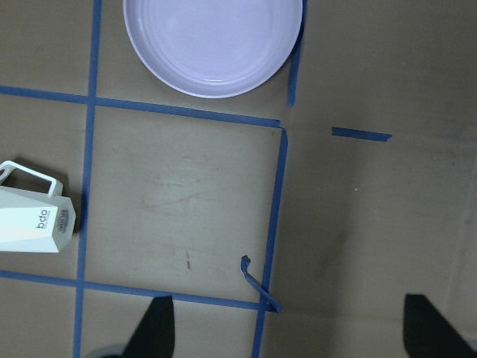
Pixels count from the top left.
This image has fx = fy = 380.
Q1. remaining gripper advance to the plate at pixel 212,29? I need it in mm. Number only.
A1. 301

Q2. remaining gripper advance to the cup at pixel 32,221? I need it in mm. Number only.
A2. 254

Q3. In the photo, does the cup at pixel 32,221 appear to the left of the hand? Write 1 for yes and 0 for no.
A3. 1

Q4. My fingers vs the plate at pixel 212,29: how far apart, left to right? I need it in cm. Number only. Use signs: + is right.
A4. -7

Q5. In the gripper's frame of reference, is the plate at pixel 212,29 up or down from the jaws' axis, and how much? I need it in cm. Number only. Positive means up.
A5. 19

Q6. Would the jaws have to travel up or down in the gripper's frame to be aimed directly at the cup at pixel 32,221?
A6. down

